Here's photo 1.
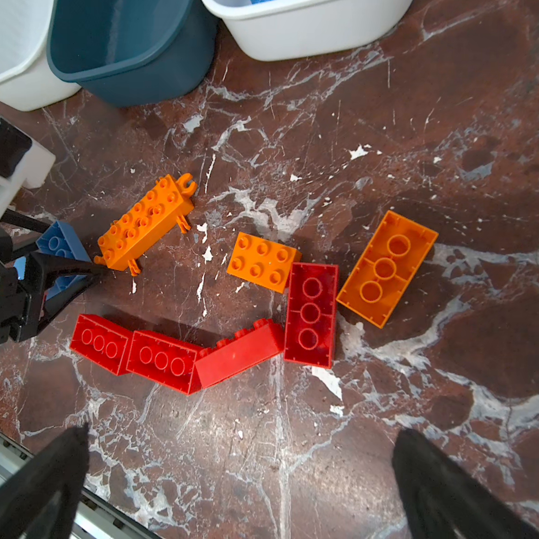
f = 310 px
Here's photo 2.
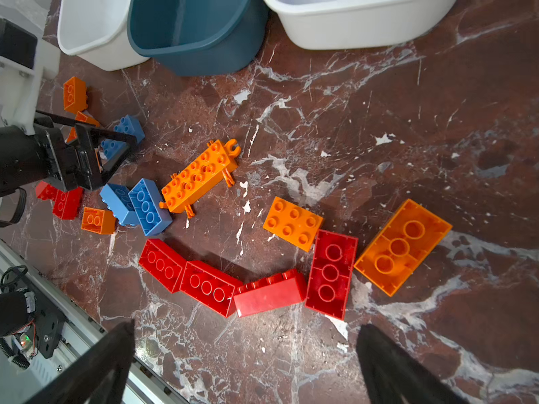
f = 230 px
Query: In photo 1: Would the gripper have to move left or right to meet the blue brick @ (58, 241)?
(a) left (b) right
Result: (a)
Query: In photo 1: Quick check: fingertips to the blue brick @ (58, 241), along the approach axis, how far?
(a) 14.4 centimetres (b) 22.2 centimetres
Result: (b)
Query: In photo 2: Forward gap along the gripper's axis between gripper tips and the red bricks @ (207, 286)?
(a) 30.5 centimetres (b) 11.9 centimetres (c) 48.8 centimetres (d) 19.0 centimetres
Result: (b)
